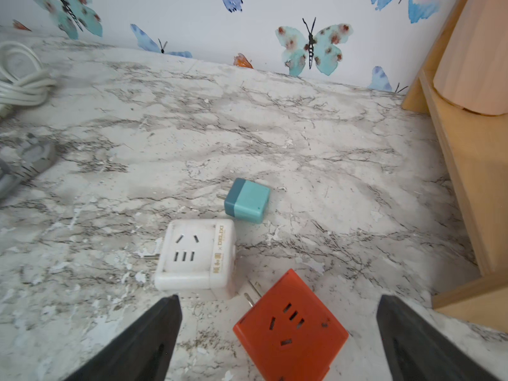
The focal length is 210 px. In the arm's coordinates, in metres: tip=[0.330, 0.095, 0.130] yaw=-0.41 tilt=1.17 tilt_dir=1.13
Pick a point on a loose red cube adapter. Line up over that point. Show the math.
Loose red cube adapter: pixel (291, 326)
Where the gripper would land: (266, 335)
Error right in the image ≈ 0.016 m
Error up in the image ≈ 0.005 m
Image right, in the arm's axes = (cos(yaw), sin(yaw)) = (cos(-0.41), sin(-0.41)) = (0.917, -0.399)
Image up, in the arm's axes = (-sin(yaw), cos(yaw)) = (0.399, 0.917)
Move = error right × image right + error up × image up = 0.016 × (0.917, -0.399) + 0.005 × (0.399, 0.917) = (0.017, -0.002) m
Target = tip + move = (0.330, 0.095) + (0.017, -0.002) = (0.347, 0.093) m
Length of the move = √(0.017² + (-0.002)²) = 0.017 m
Lined up before moving (within 0.02 m)? 0.017 < 0.02, so yes
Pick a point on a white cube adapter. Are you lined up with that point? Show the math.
White cube adapter: pixel (198, 255)
Where the gripper would land: (266, 335)
Error right in the image ≈ -0.058 m
Error up in the image ≈ 0.051 m
Image right, in the arm's axes = (cos(yaw), sin(yaw)) = (cos(-0.41), sin(-0.41)) = (0.917, -0.399)
Image up, in the arm's axes = (-sin(yaw), cos(yaw)) = (0.399, 0.917)
Move = error right × image right + error up × image up = -0.058 × (0.917, -0.399) + 0.051 × (0.399, 0.917) = (-0.033, 0.070) m
Target = tip + move = (0.330, 0.095) + (-0.033, 0.070) = (0.297, 0.165) m
Length of the move = √((-0.033)² + 0.070²) = 0.077 m
Lined up (within 0.02 m)? 0.077 ≥ 0.02, so no
